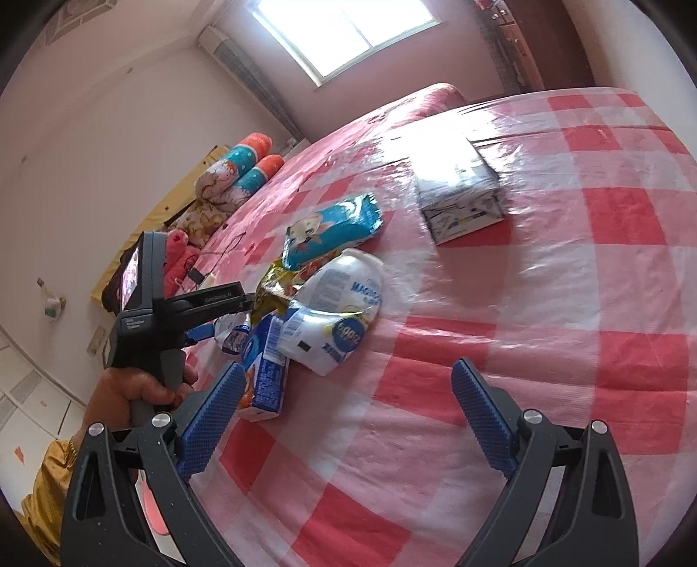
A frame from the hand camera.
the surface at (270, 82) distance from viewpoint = 225 centimeters
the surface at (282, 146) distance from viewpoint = 265 centimeters
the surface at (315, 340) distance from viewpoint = 16 centimeters
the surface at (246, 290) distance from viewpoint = 35 centimeters
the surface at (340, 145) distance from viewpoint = 111 centimeters
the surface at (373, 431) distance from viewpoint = 13 centimeters
